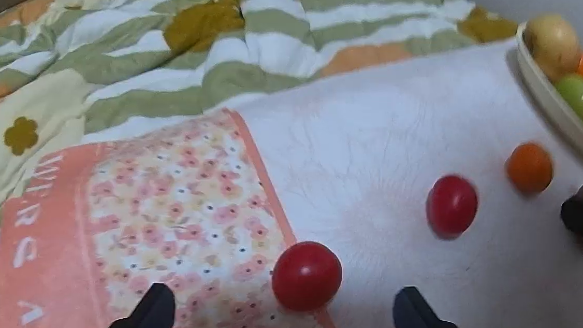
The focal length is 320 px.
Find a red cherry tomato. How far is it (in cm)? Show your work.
Location: (306, 275)
Endpoints: (271, 277), (342, 277)
Span in pixels = 342 - 271 = 71 px
True span ≈ 3.2 cm
Depth = focal length × true span / span in pixels = 320 × 3.2 / 71 = 14.4 cm
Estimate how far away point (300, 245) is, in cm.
14.2
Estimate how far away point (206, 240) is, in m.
0.164
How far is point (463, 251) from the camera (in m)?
0.167
